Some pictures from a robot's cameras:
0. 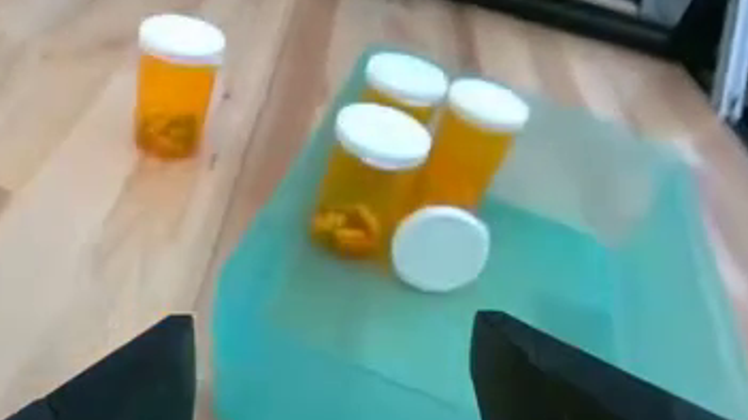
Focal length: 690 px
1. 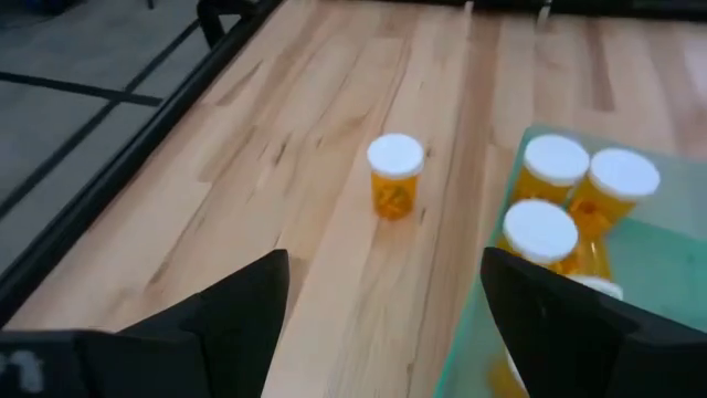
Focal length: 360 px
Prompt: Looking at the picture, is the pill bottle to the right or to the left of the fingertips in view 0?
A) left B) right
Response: A) left

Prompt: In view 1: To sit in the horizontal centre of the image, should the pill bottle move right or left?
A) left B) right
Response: A) left

